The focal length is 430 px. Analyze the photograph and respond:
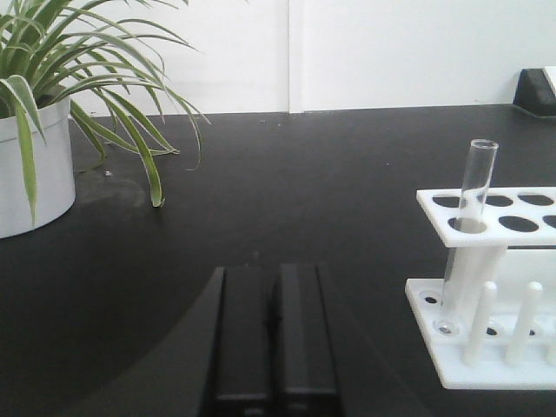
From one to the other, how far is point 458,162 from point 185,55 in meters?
0.513

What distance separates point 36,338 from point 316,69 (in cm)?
65.9

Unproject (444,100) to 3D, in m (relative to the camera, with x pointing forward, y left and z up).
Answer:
(0.861, -0.350, 0.180)

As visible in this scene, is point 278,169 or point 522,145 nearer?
point 278,169

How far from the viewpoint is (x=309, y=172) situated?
23.49 inches

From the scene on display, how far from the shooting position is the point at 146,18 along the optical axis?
0.774 meters

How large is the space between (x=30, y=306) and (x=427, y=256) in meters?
0.361

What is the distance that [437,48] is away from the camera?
32.07 inches

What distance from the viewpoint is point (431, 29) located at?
79.8cm

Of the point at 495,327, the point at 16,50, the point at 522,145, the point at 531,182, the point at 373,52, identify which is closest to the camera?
the point at 495,327

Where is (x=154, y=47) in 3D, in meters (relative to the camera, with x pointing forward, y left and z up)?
(0.797, 0.212, 0.266)

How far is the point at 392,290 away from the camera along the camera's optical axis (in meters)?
0.374

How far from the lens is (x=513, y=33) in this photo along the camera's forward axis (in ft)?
2.640

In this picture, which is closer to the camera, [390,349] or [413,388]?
[413,388]

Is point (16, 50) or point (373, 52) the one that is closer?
point (16, 50)

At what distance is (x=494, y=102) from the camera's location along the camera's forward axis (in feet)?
2.839

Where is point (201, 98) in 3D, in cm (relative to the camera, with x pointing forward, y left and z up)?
(84.3, 13.2, 18.1)

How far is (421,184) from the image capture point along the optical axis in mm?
556

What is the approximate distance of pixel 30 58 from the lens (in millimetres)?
410

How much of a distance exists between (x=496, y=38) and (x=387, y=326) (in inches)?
27.44

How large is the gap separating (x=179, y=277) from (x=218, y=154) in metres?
0.300

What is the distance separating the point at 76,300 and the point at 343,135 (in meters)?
0.493

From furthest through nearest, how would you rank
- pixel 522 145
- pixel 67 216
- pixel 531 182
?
pixel 522 145 > pixel 531 182 > pixel 67 216
